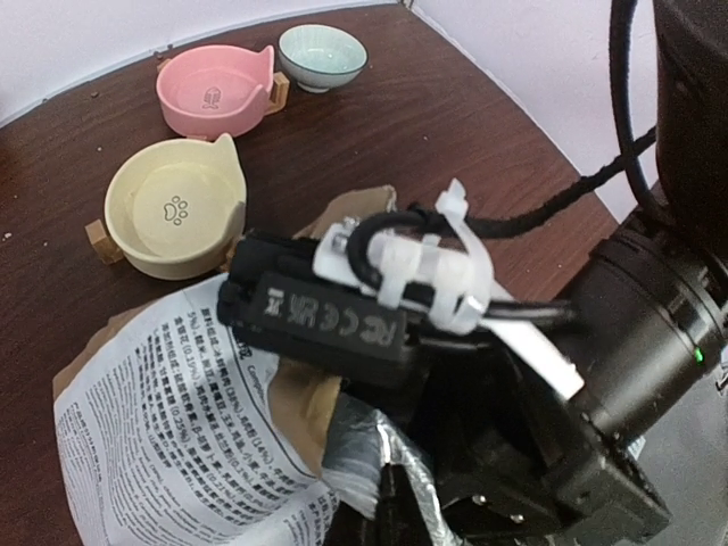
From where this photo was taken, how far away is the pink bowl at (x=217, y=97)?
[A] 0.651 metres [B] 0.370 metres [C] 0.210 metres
[B] 0.370 metres

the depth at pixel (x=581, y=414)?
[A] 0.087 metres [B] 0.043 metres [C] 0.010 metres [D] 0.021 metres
[A] 0.087 metres

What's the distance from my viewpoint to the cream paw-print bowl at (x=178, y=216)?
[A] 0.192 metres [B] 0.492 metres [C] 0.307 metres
[C] 0.307 metres

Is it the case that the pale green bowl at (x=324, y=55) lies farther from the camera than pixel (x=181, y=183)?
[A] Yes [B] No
[A] Yes

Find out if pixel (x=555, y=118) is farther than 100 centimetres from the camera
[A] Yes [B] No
[B] No

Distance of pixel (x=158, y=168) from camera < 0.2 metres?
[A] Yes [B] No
[B] No

